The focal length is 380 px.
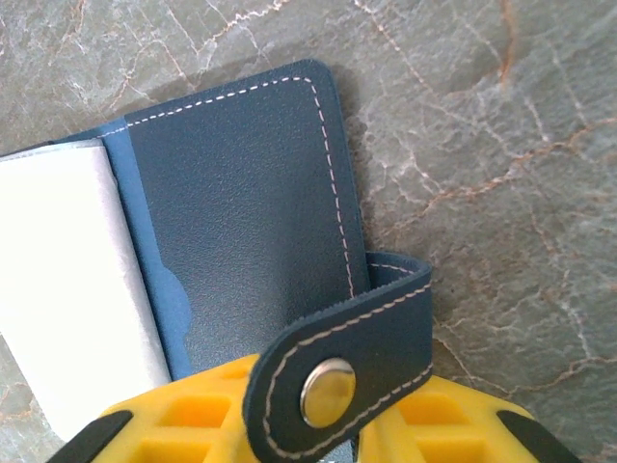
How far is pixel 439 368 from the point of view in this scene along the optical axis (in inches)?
3.35

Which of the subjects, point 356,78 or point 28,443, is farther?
point 28,443

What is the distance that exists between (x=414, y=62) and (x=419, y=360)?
0.180ft

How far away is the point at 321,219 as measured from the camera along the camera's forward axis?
0.263ft

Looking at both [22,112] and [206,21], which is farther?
[22,112]

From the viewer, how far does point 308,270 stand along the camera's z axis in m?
0.08

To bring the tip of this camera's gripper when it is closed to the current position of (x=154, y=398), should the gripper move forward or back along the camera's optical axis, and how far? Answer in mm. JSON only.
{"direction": "back", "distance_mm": 26}

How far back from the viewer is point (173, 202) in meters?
0.10

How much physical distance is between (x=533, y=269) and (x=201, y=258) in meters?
0.08

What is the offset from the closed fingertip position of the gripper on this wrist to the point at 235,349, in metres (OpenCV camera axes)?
(-0.021, -0.002, 0.008)

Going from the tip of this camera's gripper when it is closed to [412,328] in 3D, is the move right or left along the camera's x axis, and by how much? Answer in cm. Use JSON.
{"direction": "right", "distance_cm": 1.7}

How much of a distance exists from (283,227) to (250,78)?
0.106ft

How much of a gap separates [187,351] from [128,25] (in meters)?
0.09

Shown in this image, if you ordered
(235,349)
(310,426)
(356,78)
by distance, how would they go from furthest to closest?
(235,349) > (356,78) > (310,426)

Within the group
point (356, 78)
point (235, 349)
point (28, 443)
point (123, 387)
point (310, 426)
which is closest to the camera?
point (310, 426)

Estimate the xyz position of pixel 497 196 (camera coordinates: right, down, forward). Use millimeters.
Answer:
(35, -6, 70)

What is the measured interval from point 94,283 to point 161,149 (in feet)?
0.16

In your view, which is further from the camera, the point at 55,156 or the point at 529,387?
the point at 55,156

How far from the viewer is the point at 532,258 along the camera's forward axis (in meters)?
0.07

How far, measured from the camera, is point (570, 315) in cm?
7.0

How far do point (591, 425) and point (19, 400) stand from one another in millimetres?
255

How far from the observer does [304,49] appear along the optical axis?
79mm

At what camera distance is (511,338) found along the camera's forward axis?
2.99 inches

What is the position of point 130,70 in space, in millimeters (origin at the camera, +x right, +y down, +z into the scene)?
(-50, -43, 103)

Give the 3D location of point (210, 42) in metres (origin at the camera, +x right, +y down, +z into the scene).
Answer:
(-0.024, -0.044, 0.089)

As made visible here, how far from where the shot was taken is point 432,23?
0.07m

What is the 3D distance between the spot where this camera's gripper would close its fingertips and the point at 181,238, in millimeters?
48
